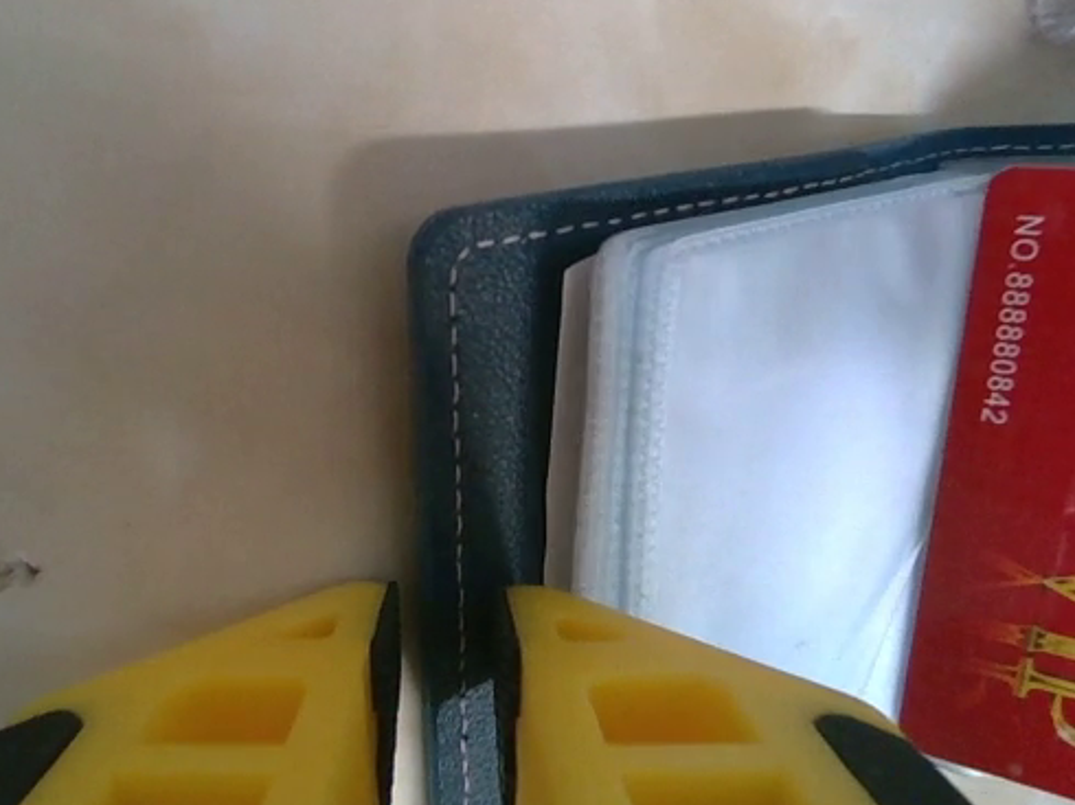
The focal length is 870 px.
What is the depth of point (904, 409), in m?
0.11
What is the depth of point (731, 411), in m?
0.09
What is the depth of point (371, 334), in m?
0.09
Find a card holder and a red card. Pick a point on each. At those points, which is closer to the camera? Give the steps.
Card holder: pixel (488, 264), depth ≈ 8.3 cm
Red card: pixel (1034, 659), depth ≈ 11.1 cm
Compare the depths: 8.3 < 11.1
Closer: card holder
